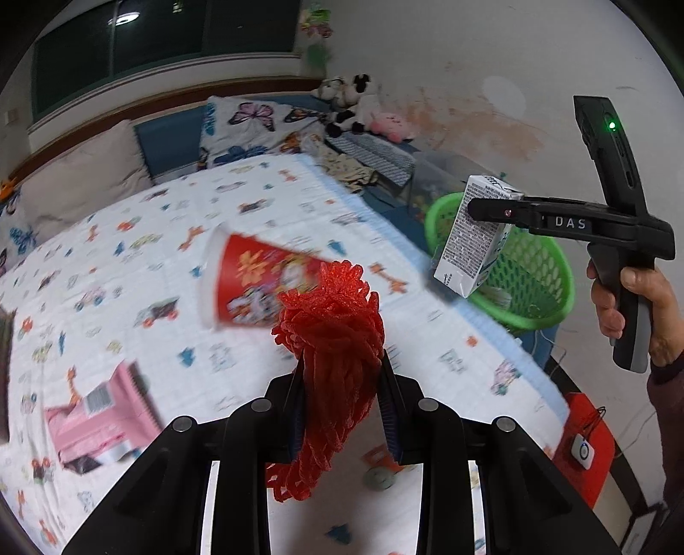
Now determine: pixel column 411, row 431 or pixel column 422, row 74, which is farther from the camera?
pixel column 422, row 74

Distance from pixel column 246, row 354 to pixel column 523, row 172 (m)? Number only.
1.057

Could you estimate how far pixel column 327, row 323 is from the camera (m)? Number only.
0.101

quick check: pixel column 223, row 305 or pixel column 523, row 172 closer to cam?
pixel column 223, row 305

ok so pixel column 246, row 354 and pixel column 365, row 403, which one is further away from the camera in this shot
pixel column 246, row 354

